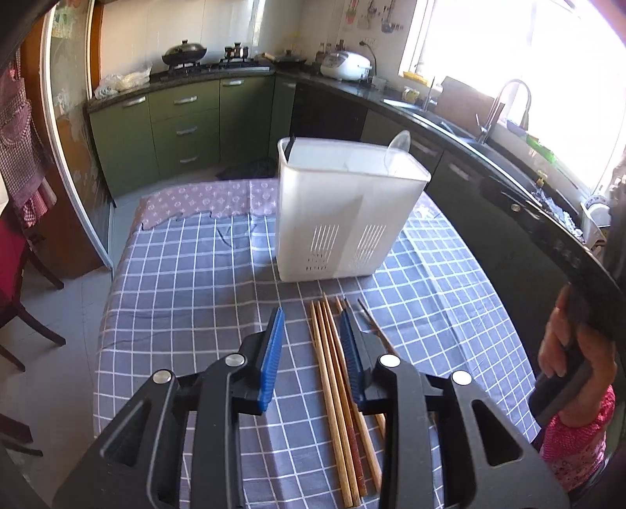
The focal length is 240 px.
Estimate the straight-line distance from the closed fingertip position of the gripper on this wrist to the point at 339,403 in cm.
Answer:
13.4

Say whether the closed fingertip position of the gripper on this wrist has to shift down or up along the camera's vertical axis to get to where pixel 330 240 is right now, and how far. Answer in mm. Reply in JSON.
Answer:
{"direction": "up", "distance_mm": 51}

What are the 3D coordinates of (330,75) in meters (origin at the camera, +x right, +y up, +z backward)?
(0.123, 1.160, -1.220)

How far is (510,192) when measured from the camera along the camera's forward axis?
5.24 inches

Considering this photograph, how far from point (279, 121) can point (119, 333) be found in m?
1.673

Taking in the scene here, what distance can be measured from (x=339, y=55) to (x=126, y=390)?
175.1cm

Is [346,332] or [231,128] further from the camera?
[231,128]

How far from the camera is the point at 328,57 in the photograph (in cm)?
117.6

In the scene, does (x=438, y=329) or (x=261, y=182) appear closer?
(x=438, y=329)

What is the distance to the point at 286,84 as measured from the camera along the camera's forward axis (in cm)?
126.5

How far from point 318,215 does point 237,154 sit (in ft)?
5.677

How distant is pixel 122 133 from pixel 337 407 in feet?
5.540

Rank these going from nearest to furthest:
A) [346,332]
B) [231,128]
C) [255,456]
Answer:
[346,332], [255,456], [231,128]

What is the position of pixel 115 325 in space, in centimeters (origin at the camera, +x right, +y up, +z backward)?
(-23.5, -8.3, -20.9)

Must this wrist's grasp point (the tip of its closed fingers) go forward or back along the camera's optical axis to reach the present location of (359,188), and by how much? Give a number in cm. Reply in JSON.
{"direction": "forward", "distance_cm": 6.7}

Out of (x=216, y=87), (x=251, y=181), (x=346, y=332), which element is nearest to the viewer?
(x=346, y=332)

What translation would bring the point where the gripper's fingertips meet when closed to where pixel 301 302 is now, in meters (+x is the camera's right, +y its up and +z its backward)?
(-0.011, -0.018, -0.149)

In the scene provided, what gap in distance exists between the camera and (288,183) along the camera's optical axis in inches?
7.37

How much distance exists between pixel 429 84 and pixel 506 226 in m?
1.018

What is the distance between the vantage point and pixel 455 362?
24.6 centimetres

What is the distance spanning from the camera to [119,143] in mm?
1022

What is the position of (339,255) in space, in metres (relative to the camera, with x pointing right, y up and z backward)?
(0.033, 0.001, -0.270)

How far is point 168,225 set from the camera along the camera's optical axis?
0.327 m

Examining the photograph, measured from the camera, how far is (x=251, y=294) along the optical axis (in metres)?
0.275

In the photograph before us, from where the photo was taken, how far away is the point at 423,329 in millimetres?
276

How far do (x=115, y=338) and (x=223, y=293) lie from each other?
15.3cm
